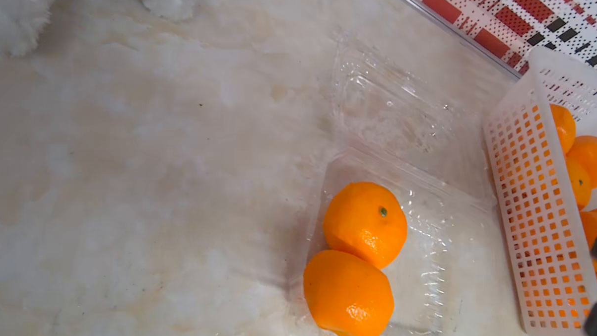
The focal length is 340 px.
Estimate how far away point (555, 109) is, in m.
0.423
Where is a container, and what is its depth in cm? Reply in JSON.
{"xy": [404, 134], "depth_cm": 40.0}
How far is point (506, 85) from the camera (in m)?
0.535
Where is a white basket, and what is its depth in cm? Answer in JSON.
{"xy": [556, 285], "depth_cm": 34.5}
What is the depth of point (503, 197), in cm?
42.7
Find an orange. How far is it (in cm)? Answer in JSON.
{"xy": [348, 293], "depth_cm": 24.5}
